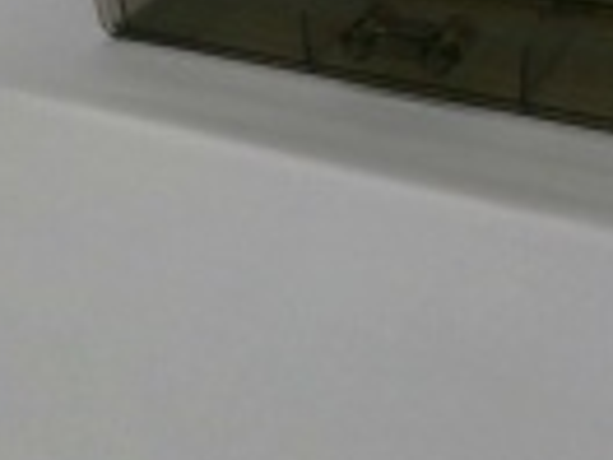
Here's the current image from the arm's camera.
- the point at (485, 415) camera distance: 20.8 cm
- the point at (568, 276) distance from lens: 23.9 cm
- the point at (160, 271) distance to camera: 25.7 cm
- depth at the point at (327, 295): 24.3 cm
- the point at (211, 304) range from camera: 24.5 cm
